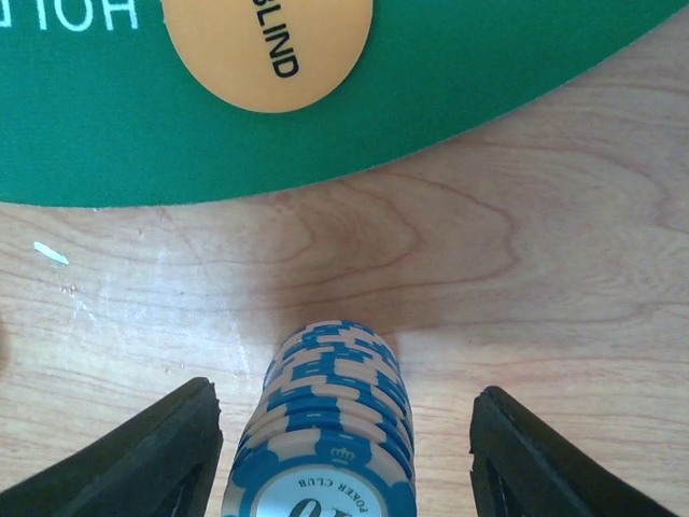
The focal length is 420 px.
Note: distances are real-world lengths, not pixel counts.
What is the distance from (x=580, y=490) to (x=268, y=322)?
0.089m

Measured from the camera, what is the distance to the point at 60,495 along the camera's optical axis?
49 millimetres

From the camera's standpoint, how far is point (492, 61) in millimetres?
103

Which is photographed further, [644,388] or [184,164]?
[644,388]

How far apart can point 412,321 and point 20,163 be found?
0.378 ft

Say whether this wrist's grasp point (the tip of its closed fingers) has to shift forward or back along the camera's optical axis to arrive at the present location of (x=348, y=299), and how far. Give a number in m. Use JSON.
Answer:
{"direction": "forward", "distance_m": 0.027}

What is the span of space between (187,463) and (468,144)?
0.098 meters

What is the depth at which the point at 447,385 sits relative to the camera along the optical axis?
13.0cm

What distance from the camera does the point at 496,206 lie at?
115mm

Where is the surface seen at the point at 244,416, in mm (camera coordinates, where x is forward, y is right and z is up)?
(133, -32, -50)

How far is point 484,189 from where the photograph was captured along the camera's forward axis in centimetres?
11.4

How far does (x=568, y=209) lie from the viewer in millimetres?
115

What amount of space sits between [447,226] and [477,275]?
1.7cm

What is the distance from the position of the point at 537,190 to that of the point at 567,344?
48mm

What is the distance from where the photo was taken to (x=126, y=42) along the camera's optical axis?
102 millimetres

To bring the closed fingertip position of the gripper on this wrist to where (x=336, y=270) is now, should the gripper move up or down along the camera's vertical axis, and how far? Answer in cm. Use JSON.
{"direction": "up", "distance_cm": 3.0}

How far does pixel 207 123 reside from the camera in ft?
0.352

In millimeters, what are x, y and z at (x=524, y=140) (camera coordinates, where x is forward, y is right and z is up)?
(110, 47, 31)

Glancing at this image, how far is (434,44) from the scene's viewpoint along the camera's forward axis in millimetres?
102

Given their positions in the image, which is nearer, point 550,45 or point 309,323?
point 550,45

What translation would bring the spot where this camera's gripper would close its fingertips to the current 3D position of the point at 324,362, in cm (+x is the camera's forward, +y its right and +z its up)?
(0.6, -0.6, 0.9)

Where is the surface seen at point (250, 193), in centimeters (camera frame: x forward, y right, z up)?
(11.2, -2.5, 1.7)

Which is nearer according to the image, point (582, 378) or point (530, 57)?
point (530, 57)

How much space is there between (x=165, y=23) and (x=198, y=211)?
0.046 metres

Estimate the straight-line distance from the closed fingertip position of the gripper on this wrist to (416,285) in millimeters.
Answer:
41
